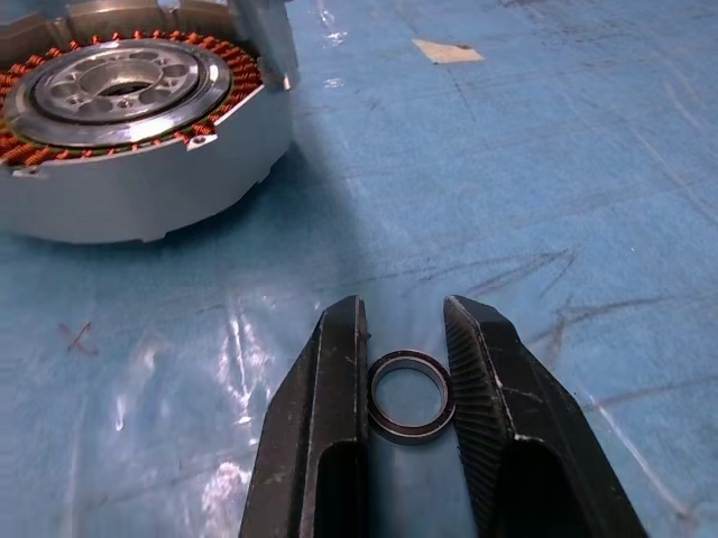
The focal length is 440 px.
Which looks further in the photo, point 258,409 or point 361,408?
point 258,409

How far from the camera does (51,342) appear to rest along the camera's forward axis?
0.109 metres

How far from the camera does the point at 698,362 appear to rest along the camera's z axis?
0.105m

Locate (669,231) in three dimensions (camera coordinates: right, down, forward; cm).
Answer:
(9.6, -1.2, 13.3)

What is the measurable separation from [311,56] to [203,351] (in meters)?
0.150

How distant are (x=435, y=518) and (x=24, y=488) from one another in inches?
3.22

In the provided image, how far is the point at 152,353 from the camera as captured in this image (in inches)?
4.20

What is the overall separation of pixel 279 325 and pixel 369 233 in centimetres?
3.9

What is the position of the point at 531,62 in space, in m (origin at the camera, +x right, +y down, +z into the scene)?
(0.081, -0.095, 0.199)

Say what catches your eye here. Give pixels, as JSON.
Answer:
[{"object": "small ring", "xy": [412, 395]}]

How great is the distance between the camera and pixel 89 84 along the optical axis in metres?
0.130

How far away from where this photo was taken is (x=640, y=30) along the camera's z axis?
224 mm

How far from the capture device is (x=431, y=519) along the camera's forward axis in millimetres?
84

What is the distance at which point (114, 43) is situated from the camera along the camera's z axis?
0.460 ft

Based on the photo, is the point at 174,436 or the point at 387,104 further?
the point at 387,104

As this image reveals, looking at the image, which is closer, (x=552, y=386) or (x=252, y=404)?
(x=552, y=386)

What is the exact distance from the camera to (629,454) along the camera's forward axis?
0.299 feet

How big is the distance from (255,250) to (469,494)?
0.082 meters
